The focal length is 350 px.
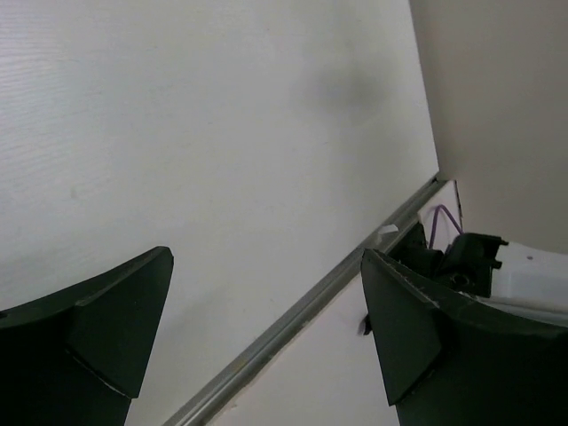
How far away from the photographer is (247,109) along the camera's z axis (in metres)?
0.358

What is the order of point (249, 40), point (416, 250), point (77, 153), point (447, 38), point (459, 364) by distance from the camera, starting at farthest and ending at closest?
point (447, 38) → point (416, 250) → point (249, 40) → point (77, 153) → point (459, 364)

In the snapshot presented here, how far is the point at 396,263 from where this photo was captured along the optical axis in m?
0.123

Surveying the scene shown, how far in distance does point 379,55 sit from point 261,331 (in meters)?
0.456

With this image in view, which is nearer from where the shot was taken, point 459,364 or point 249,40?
point 459,364

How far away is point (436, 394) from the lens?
0.261 feet

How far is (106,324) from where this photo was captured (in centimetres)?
9.6

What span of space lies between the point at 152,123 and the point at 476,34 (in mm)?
606

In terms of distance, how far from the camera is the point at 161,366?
11.54 inches

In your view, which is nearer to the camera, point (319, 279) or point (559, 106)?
point (319, 279)

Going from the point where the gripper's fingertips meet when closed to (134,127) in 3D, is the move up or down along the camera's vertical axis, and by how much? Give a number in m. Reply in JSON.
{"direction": "up", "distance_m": 0.088}

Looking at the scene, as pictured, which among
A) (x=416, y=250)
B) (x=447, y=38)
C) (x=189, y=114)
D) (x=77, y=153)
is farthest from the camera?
(x=447, y=38)

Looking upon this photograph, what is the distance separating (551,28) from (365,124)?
13.45 inches

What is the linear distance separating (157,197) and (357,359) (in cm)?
37.1

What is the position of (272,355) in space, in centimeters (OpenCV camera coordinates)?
(-0.6, 15.3, 38.3)

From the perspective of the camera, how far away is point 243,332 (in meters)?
0.356

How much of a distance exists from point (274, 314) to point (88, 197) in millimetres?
227

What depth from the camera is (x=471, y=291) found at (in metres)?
0.466

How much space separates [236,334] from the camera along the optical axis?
1.148 ft

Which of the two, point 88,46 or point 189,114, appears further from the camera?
point 189,114

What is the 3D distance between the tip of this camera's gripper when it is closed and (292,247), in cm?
26.0

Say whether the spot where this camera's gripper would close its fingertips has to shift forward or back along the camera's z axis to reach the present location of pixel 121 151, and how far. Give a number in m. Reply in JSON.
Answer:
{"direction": "forward", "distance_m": 0.119}

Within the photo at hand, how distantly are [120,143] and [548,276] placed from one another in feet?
1.598

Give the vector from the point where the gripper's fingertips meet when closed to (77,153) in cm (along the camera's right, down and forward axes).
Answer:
(-13.7, -6.1, 9.8)

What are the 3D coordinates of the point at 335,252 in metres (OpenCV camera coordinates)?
(0.079, 0.048, 0.468)

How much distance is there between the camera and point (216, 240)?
13.06 inches

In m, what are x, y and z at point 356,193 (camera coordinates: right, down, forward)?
(0.114, -0.034, 0.504)
